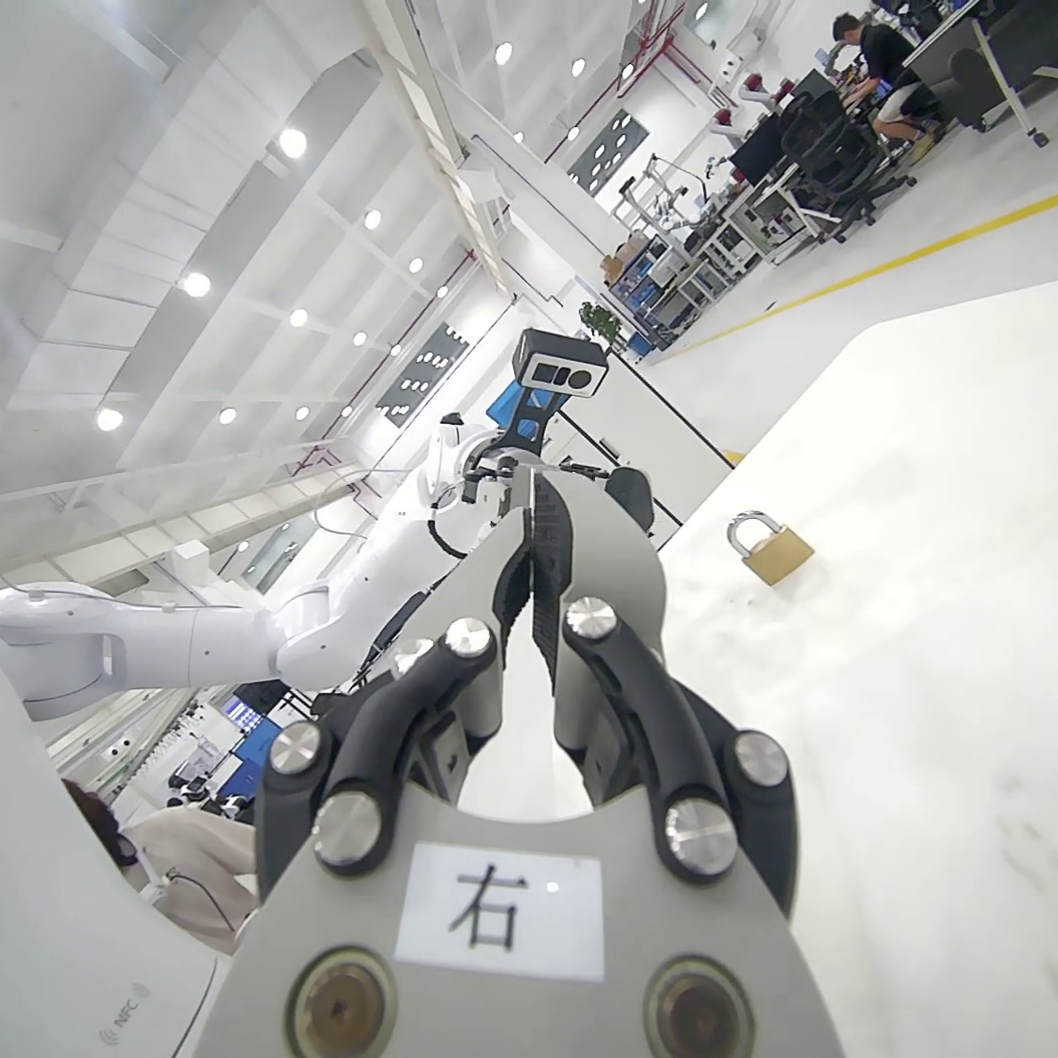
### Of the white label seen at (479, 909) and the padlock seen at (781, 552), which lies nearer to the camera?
the white label

